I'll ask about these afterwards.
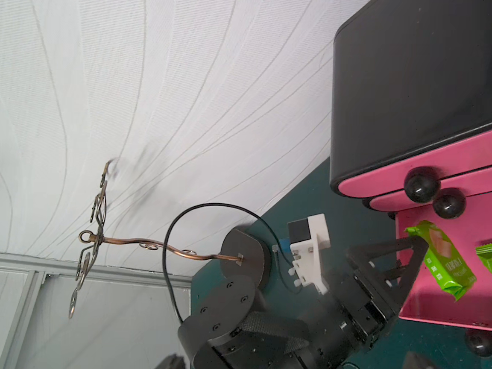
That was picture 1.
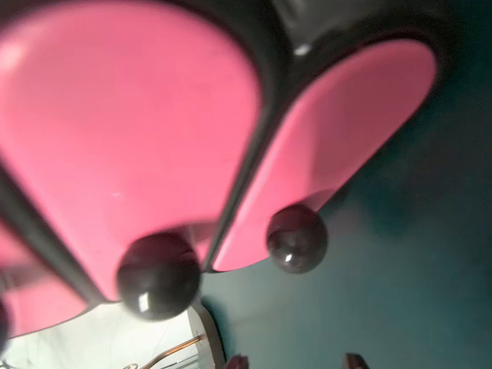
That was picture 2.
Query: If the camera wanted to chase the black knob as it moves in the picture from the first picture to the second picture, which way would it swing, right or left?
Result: left
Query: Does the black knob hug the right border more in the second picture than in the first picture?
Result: no
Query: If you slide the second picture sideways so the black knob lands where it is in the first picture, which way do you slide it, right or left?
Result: right
